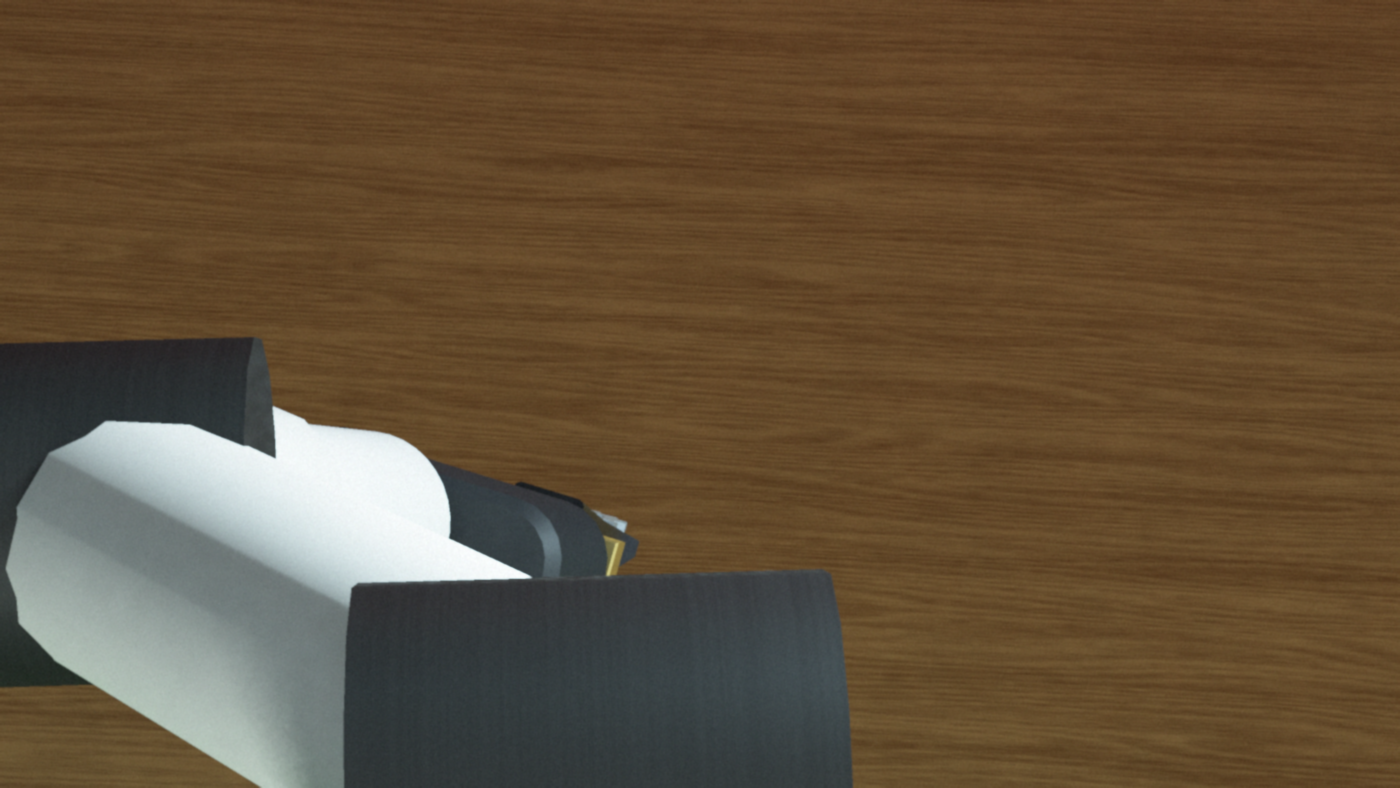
Q: Calculate the distance from pixel (527, 569) to pixel (709, 647). [millimeters]
A: 257 mm
Q: Report the depth value at pixel (632, 539). [millimeters]
A: 798 mm
Q: Say which is nearer to the lens: pixel (527, 569) or pixel (329, 95).
A: Pixel (527, 569)
Q: Does pixel (445, 449) lie farther from the camera than pixel (626, 548)?
A: Yes
Q: Distance of pixel (745, 667) relative to pixel (445, 449) in millimeters?
A: 1645 mm
Q: From the camera, how far is pixel (709, 647) in millimeters?
A: 413 mm
